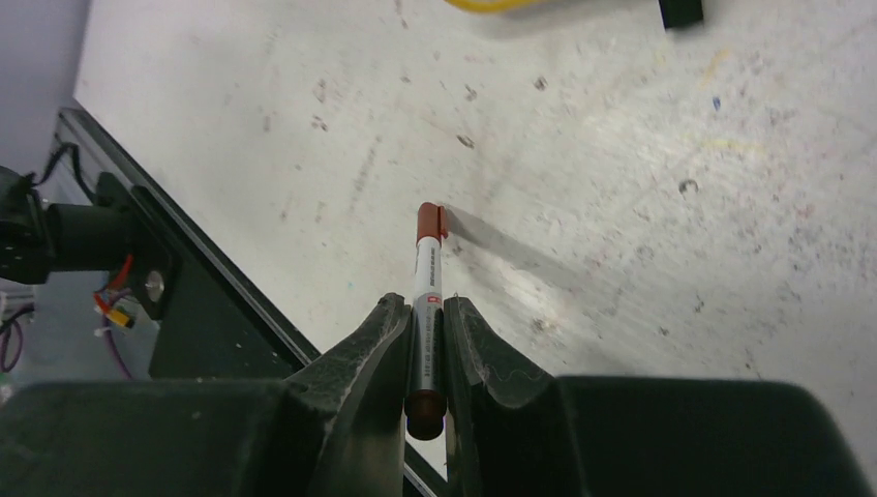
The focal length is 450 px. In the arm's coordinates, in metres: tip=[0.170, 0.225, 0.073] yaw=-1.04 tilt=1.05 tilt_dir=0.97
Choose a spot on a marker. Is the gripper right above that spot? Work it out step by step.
Marker: at (424, 401)
Where the gripper would land: (426, 302)
Error right in the picture ~ 0.027 m
Error up in the picture ~ -0.019 m
Picture right, in the arm's axes = (cos(yaw), sin(yaw)) = (cos(-1.04), sin(-1.04)) = (0.506, -0.862)
Picture up, in the arm's axes = (-sin(yaw), cos(yaw)) = (0.862, 0.506)
Move = error right * picture right + error up * picture up = 0.027 * (0.506, -0.862) + (-0.019) * (0.862, 0.506) = (-0.003, -0.033) m
Target = tip + move = (0.170, 0.225) + (-0.003, -0.033) = (0.167, 0.192) m
Length of the move = sqrt((-0.003)**2 + (-0.033)**2) = 0.033 m
Lined up (within 0.02 m)? 0.033 >= 0.02, so no
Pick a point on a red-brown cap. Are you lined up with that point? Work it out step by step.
Red-brown cap: at (430, 212)
Where the gripper would land: (426, 302)
Error right in the picture ~ -0.036 m
Error up in the picture ~ 0.036 m
Picture right, in the arm's axes = (cos(yaw), sin(yaw)) = (cos(-1.04), sin(-1.04)) = (0.506, -0.862)
Picture up, in the arm's axes = (-sin(yaw), cos(yaw)) = (0.862, 0.506)
Move = error right * picture right + error up * picture up = -0.036 * (0.506, -0.862) + 0.036 * (0.862, 0.506) = (0.013, 0.049) m
Target = tip + move = (0.170, 0.225) + (0.013, 0.049) = (0.183, 0.274) m
Length of the move = sqrt(0.013**2 + 0.049**2) = 0.051 m
Lined up (within 0.02 m)? 0.051 >= 0.02, so no
